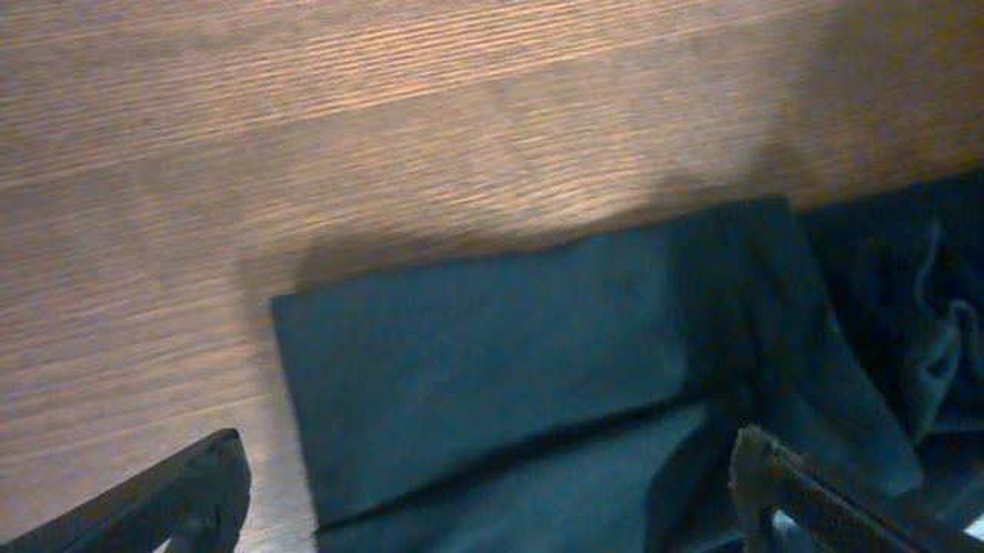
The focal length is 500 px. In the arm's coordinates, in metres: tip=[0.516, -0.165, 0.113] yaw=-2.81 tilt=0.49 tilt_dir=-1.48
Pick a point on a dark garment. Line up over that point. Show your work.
Dark garment: pixel (531, 386)
Going straight down, the gripper lands at: (459, 370)
Error right in the picture: about 0.028 m
Error up in the picture: about -0.007 m
Picture right, in the arm's axes = (cos(yaw), sin(yaw)) = (cos(-2.81), sin(-2.81)) = (-0.946, -0.326)
Picture up, in the arm's axes = (-sin(yaw), cos(yaw)) = (0.326, -0.946)
Move = error right * picture right + error up * picture up = 0.028 * (-0.946, -0.326) + (-0.007) * (0.326, -0.946) = (-0.029, -0.003) m
Target = tip + move = (0.516, -0.165) + (-0.029, -0.003) = (0.487, -0.168) m
Length of the move = sqrt((-0.029)^2 + (-0.003)^2) = 0.029 m
Lined up before moving (within 0.02 m)? 0.029 >= 0.02, so no
